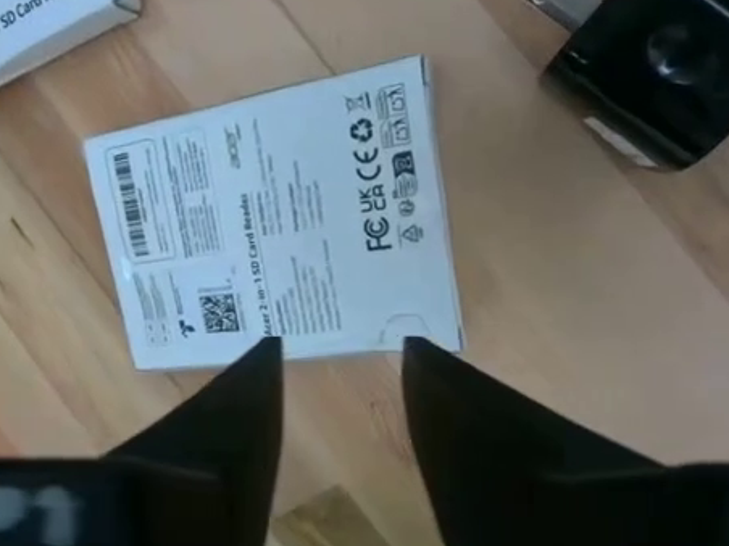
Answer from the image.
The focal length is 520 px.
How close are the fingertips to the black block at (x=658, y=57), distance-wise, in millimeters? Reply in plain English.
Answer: The Euclidean distance from the gripper fingertips to the black block at (x=658, y=57) is 92 millimeters.
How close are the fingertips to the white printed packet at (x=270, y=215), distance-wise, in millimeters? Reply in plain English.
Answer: The Euclidean distance from the gripper fingertips to the white printed packet at (x=270, y=215) is 65 millimeters.
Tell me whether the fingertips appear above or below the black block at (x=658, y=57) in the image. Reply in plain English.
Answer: The fingertips appear below the black block at (x=658, y=57) in the image.
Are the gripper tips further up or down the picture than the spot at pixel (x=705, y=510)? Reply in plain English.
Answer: The gripper tips are further up in the picture.
